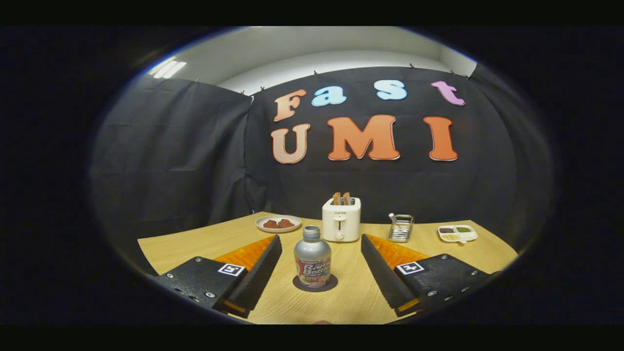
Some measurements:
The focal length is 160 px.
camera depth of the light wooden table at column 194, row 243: 16 inches
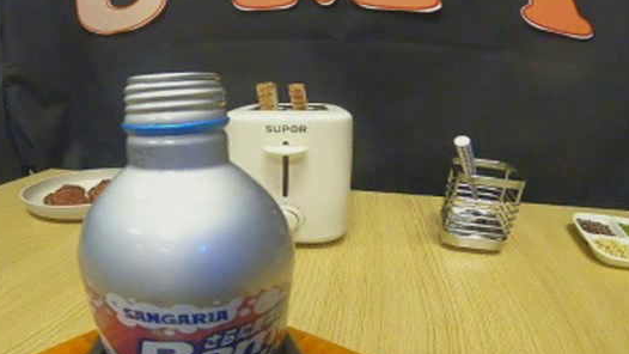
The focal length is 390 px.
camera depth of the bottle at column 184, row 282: 3 inches
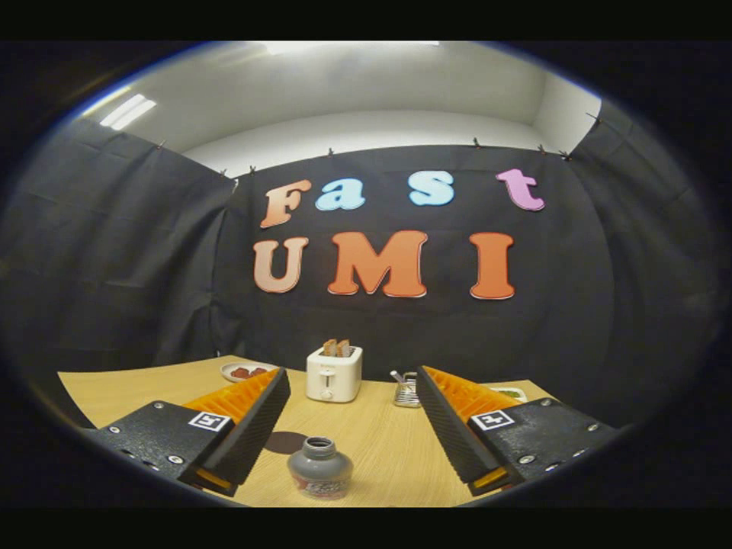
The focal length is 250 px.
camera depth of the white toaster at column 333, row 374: 22 inches
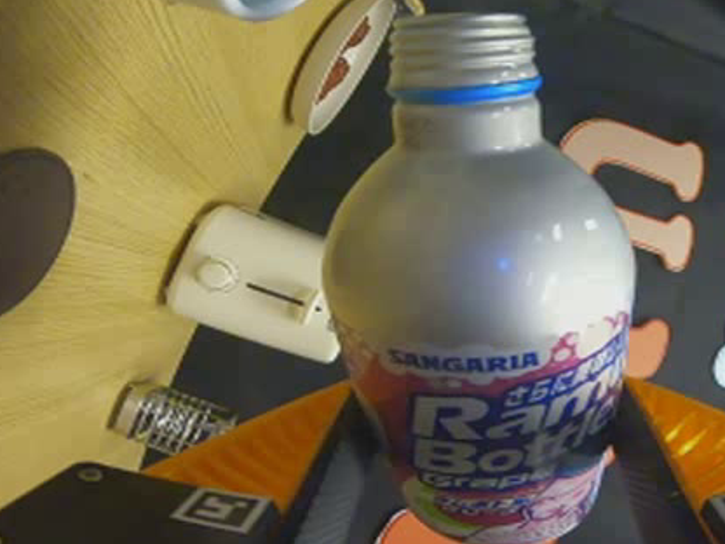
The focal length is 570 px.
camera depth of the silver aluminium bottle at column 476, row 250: 4 inches
